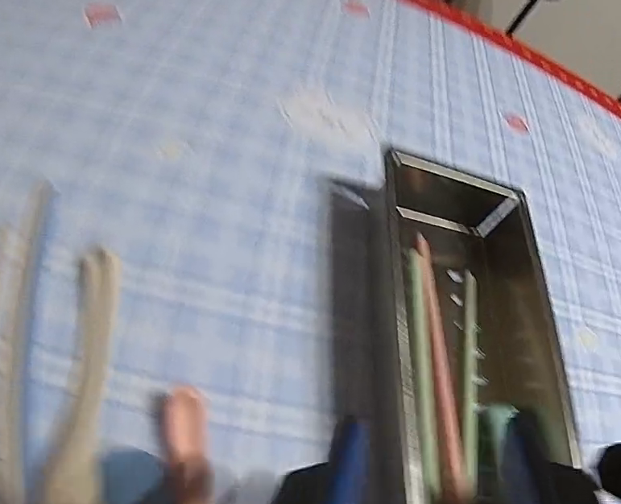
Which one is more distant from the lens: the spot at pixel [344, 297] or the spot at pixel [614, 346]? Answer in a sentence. Of the spot at pixel [344, 297] and the spot at pixel [614, 346], the one with the larger depth is the spot at pixel [614, 346].
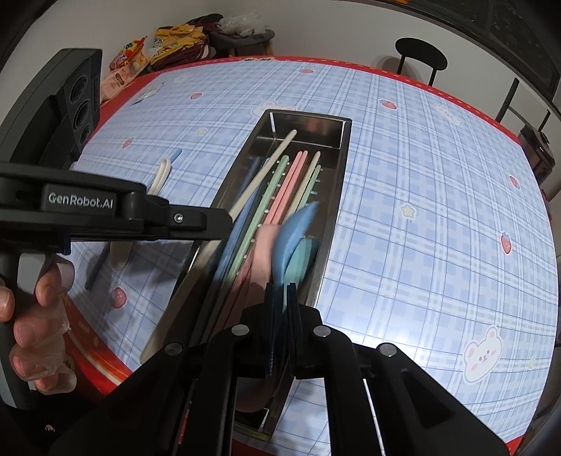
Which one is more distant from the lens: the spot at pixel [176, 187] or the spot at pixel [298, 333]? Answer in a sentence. Of the spot at pixel [176, 187] and the spot at pixel [298, 333], the one with the larger depth is the spot at pixel [176, 187].
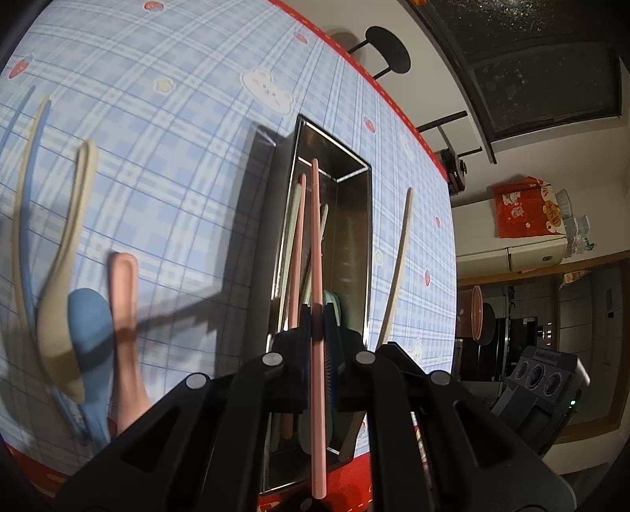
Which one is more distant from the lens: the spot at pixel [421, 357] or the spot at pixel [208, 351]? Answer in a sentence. Of the spot at pixel [421, 357] and the spot at pixel [208, 351], the one with the larger depth is the spot at pixel [421, 357].
